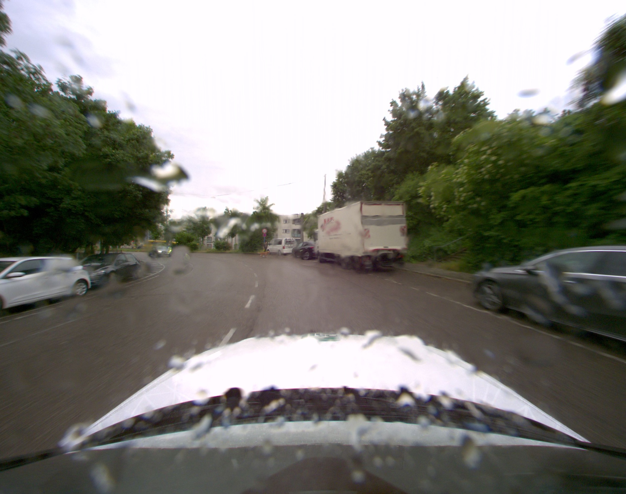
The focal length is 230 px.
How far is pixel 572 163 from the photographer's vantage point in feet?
23.2

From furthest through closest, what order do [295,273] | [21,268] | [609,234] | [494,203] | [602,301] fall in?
[295,273] → [494,203] → [21,268] → [609,234] → [602,301]

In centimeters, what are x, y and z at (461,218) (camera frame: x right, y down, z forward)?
(602, -110, 975)

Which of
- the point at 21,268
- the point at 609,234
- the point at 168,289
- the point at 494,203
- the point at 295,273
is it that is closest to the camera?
the point at 609,234

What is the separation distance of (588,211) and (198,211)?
4470 centimetres

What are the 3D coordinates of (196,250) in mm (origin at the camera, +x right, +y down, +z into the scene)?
(-22005, 871, 42674)

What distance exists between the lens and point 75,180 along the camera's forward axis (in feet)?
32.3

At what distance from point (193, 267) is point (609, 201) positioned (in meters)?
21.1

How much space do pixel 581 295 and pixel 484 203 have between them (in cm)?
681

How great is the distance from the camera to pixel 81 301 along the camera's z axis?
24.0 ft

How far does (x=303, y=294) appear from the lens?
7.18m

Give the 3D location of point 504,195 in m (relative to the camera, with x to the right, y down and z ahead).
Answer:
(7.39, -1.95, 9.26)

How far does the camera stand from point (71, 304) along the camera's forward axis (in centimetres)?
708

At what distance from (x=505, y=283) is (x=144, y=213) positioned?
19.1 meters

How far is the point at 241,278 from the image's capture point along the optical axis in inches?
439

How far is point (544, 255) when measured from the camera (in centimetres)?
412

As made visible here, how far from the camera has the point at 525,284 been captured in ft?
14.0

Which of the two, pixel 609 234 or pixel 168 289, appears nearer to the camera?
pixel 609 234

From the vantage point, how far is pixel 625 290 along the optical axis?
300cm

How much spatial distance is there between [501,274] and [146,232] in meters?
26.5

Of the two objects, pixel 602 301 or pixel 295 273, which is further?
pixel 295 273

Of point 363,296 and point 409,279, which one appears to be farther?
point 409,279

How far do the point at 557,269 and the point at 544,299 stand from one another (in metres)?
0.54
